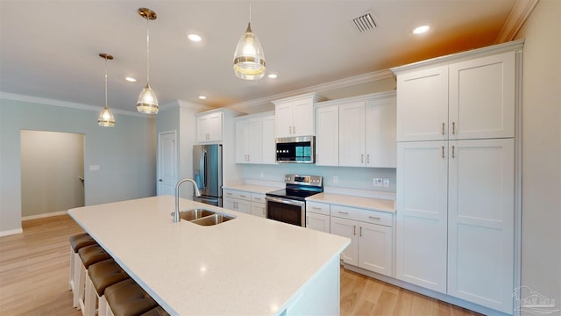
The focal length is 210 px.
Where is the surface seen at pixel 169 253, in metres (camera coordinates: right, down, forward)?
(-0.66, 0.57, 1.23)

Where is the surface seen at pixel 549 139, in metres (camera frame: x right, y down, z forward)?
(1.74, -0.12, 1.34)

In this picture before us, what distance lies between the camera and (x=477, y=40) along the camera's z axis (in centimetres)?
205

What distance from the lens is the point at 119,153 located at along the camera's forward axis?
5.25m

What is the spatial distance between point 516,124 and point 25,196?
8.53 metres

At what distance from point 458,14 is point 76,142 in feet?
25.8

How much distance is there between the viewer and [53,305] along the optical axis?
6.82 ft

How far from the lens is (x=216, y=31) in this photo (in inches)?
74.8

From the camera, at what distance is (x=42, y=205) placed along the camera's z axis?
197 inches

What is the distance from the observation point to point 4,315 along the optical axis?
193cm

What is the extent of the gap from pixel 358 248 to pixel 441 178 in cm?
123

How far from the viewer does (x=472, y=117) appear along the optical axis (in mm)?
1877

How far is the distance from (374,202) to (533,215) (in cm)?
134

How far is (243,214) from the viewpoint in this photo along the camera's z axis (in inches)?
80.0

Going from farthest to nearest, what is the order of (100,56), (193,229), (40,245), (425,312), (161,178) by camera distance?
(161,178) → (40,245) → (100,56) → (425,312) → (193,229)

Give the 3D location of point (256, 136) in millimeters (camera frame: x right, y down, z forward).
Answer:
(-465, -414, 3988)

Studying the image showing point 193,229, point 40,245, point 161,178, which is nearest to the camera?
point 193,229

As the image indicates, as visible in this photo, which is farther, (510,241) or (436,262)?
(436,262)

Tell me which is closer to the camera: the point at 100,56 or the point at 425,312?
the point at 425,312

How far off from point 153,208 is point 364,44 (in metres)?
2.82

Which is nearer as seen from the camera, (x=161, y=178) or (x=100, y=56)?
(x=100, y=56)

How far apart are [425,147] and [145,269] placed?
2481mm

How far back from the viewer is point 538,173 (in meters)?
1.45
